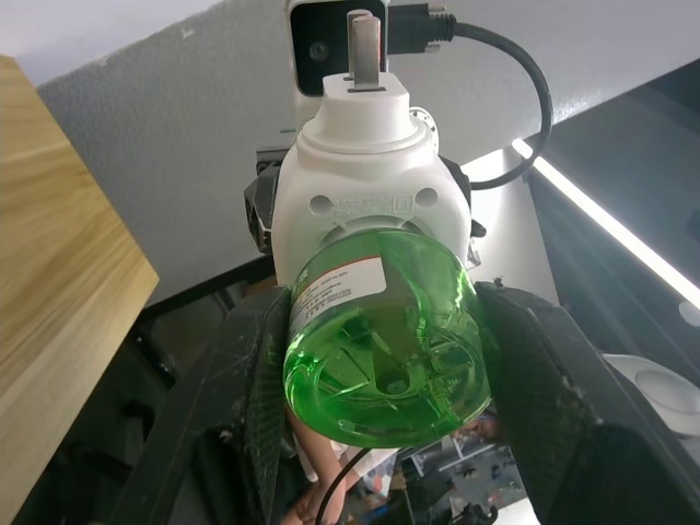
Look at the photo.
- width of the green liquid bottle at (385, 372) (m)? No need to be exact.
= 0.04
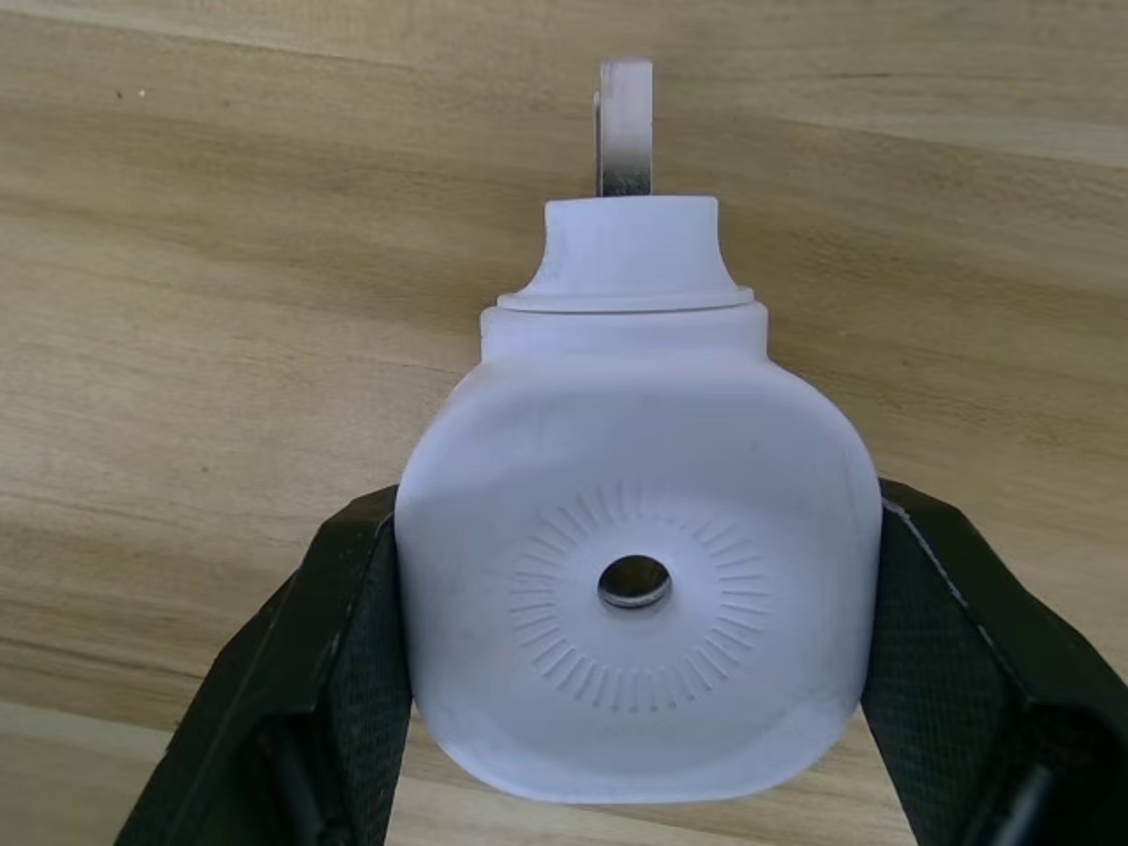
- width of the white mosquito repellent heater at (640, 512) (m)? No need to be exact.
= 0.05
